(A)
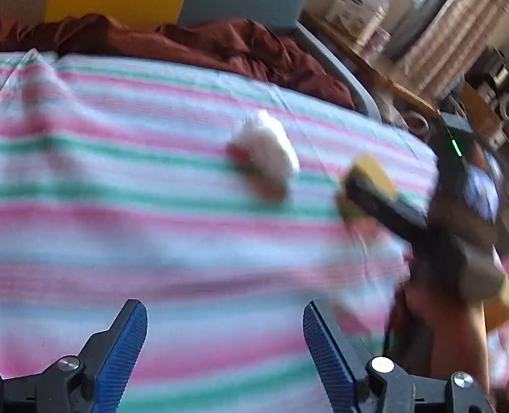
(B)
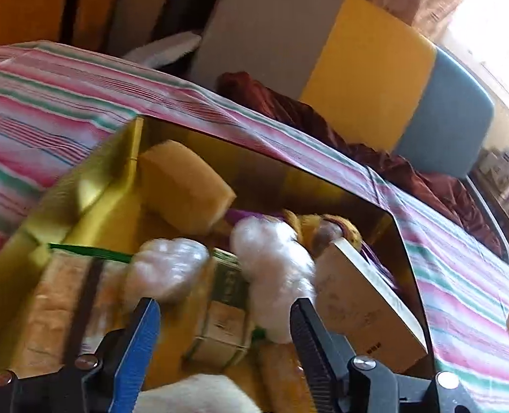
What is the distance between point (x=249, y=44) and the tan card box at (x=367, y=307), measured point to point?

Measured point to point, point (x=249, y=44) and the tan card box at (x=367, y=307) are 35.6 inches apart.

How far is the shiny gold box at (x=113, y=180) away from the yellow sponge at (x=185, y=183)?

The shiny gold box at (x=113, y=180) and the yellow sponge at (x=185, y=183) sit about 3.2 inches from each other.

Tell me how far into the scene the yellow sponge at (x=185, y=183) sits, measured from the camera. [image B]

The depth of the yellow sponge at (x=185, y=183) is 8.3 inches.

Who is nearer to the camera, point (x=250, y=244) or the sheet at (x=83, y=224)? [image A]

Comparing point (x=250, y=244) and the sheet at (x=83, y=224), the smaller distance from the camera belongs to the sheet at (x=83, y=224).

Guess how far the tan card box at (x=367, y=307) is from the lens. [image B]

The z-distance from the camera to the tan card box at (x=367, y=307) is 6.6 inches.

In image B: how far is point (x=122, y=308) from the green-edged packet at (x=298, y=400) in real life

The real-world distance between the green-edged packet at (x=298, y=400) and point (x=122, y=308) is approximately 4.4 inches.

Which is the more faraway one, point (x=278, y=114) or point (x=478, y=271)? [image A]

Between point (x=278, y=114) and point (x=478, y=271), the more distant from the lens is point (x=278, y=114).

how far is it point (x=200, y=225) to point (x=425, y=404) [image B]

The segment joining point (x=200, y=225) and point (x=425, y=404) has a length of 7.6 inches.

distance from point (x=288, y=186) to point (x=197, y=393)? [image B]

A straight line from point (x=288, y=186) to point (x=197, y=393) would be 8.5 inches long.

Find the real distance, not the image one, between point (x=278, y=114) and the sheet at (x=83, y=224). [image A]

The distance of point (x=278, y=114) from the sheet at (x=83, y=224) is about 11.1 inches.

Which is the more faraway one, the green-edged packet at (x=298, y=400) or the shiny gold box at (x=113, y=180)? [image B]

Checking the green-edged packet at (x=298, y=400) against the shiny gold box at (x=113, y=180), the farther from the camera turns out to be the shiny gold box.

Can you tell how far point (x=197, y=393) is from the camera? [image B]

Point (x=197, y=393) has a depth from the camera of 4.3 inches.

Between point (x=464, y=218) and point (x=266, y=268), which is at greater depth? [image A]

Of point (x=464, y=218) and point (x=266, y=268), the one farther from the camera is point (x=266, y=268).

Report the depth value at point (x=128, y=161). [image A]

Along the camera's viewing axis, point (x=128, y=161) is 8.5 inches out.

